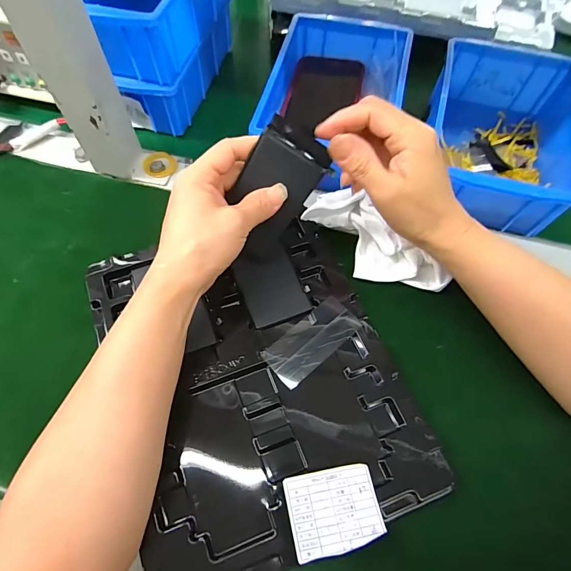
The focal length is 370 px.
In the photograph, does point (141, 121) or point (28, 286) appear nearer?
point (28, 286)

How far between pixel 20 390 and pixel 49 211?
0.19m

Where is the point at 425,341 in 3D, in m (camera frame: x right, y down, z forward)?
(0.120, 0.049, 0.322)

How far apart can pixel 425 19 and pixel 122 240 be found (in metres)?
0.45

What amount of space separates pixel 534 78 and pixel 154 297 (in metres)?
0.48

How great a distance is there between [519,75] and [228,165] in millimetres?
376

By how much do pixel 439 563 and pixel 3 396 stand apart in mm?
355

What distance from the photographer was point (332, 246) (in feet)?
1.17

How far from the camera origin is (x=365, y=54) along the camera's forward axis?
45.3 centimetres

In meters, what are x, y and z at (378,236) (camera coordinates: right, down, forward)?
(0.084, -0.044, 0.342)

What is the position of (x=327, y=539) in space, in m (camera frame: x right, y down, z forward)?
(0.027, 0.166, 0.234)

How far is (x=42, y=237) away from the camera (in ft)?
1.19

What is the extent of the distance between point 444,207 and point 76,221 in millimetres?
345

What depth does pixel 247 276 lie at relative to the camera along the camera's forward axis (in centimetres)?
33.8

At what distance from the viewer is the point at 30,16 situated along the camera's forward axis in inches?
10.37

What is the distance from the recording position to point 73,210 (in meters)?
0.38

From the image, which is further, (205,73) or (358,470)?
(205,73)

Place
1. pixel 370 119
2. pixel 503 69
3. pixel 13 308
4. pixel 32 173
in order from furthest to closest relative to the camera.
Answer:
pixel 503 69, pixel 32 173, pixel 13 308, pixel 370 119

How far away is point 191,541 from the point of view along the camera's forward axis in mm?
231

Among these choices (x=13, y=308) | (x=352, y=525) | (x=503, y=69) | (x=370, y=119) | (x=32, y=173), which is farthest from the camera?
(x=503, y=69)

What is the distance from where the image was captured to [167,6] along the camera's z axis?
1.080 ft

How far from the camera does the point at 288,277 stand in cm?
33.9

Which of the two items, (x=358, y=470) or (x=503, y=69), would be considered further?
(x=503, y=69)
